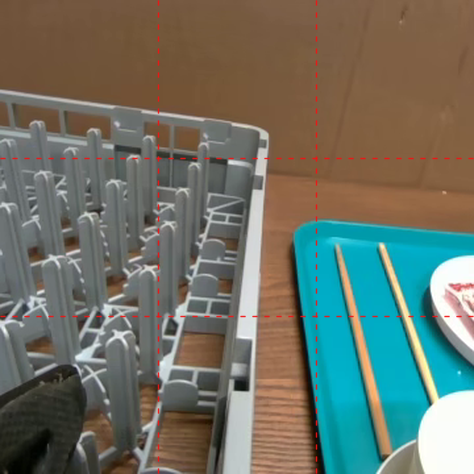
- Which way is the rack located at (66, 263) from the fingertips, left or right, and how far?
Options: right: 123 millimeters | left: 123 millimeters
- left: 123 millimeters
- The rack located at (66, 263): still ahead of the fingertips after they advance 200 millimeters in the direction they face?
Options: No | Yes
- No
